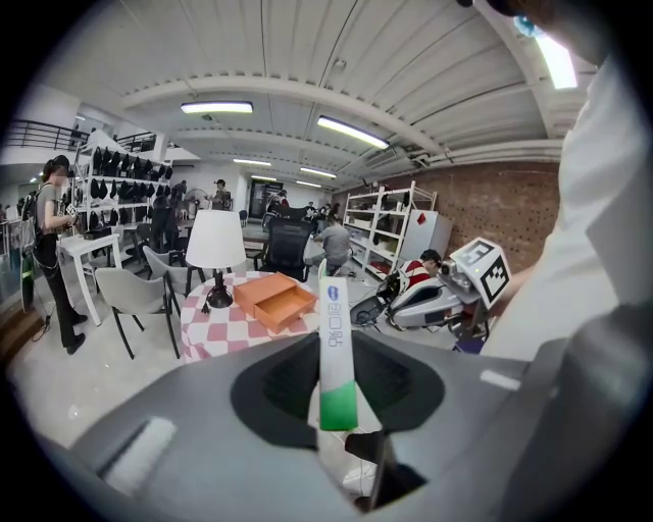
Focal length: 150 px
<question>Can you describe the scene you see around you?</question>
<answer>I'm in a large indoor workspace with a white ceiling and bright strip lights, where several people are standing or sitting. In front of me is a round table with a checked cloth, holding a lamp and an orange open container with compartments, and a slim white and green box is at my gripper. Around the room there are chairs, white shelving and a brown wall on the right.</answer>
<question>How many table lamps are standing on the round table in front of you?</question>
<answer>One</answer>
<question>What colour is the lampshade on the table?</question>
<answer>White</answer>
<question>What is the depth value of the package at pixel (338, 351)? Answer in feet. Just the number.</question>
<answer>0.4</answer>
